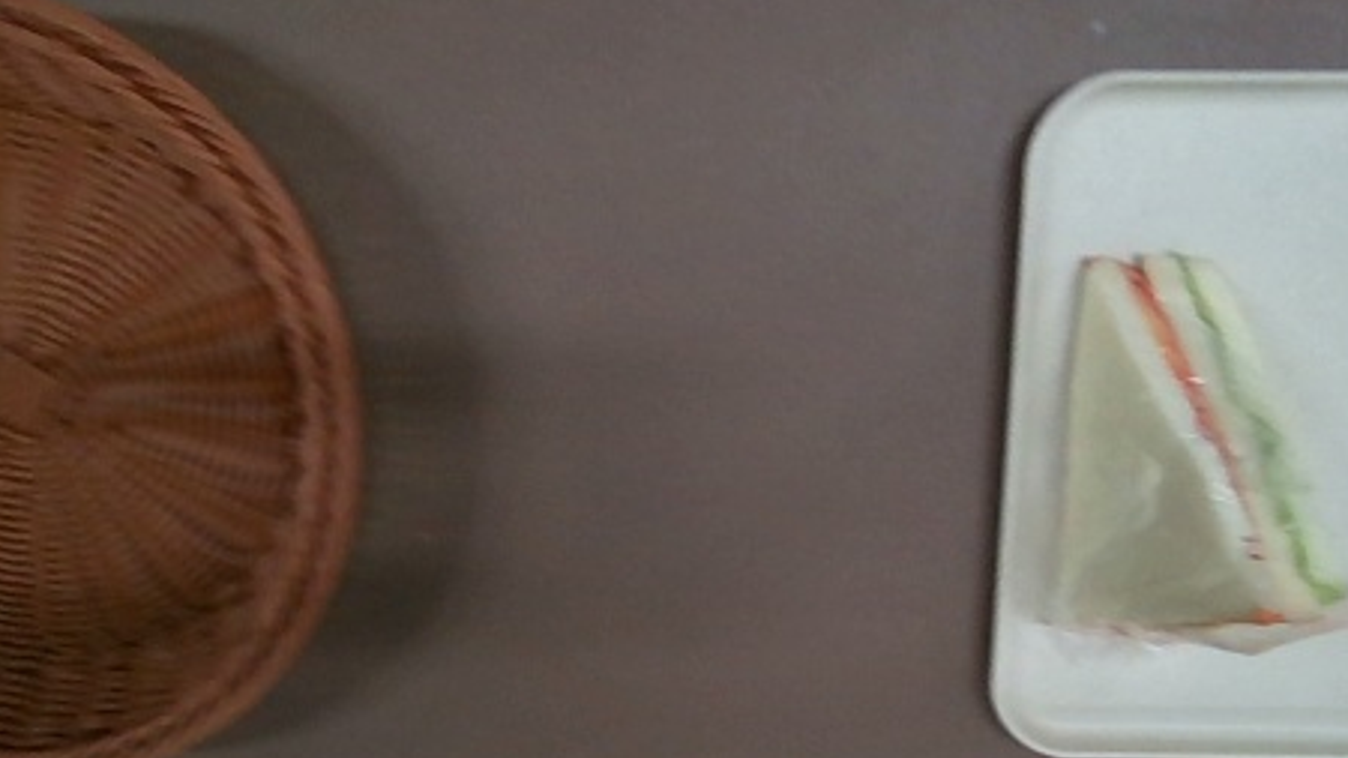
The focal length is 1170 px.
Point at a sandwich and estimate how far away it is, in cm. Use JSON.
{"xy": [1190, 495], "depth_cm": 44.9}
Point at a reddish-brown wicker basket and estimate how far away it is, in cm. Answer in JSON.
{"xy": [4, 390], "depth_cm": 45.6}
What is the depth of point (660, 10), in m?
0.427
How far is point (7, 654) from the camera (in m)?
0.483
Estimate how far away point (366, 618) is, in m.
0.487
